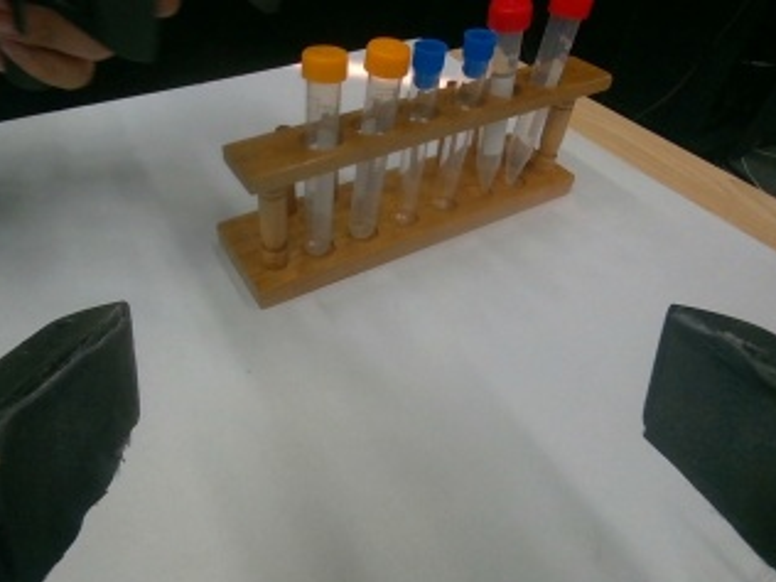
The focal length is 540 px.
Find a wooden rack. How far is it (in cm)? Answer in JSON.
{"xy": [268, 158], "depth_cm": 25.1}
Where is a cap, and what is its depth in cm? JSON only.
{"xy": [322, 57], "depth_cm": 23.9}
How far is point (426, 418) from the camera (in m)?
0.252
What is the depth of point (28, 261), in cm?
32.6
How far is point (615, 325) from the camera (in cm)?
29.5
